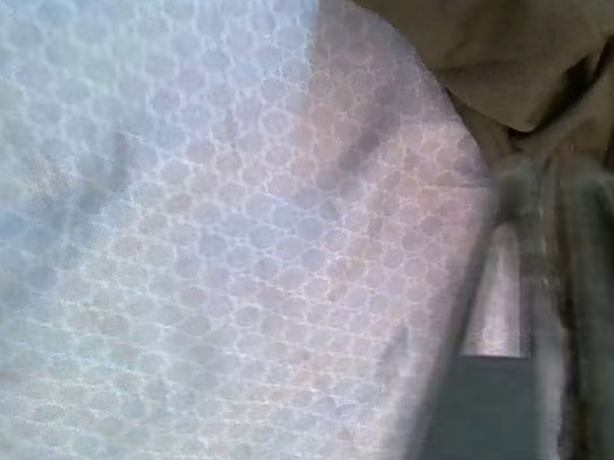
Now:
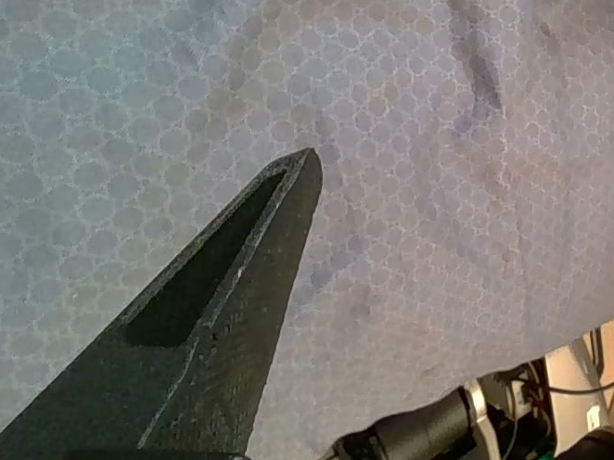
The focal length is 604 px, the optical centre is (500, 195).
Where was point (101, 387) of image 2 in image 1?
on the gripper
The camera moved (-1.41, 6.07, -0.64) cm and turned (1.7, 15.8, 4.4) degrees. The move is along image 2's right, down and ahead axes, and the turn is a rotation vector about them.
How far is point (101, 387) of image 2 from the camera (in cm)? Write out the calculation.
Match in image 1: it moves with the camera, so can't triangulate
Depth: about 7.1 cm
